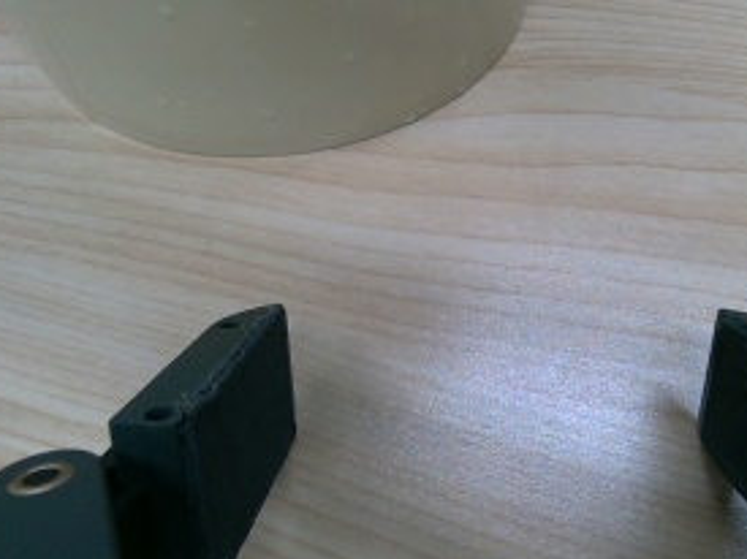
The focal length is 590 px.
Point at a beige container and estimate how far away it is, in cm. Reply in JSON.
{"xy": [224, 77], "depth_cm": 11.3}
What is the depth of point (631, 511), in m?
0.10
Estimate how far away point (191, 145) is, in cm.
13.0
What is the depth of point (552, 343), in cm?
11.1
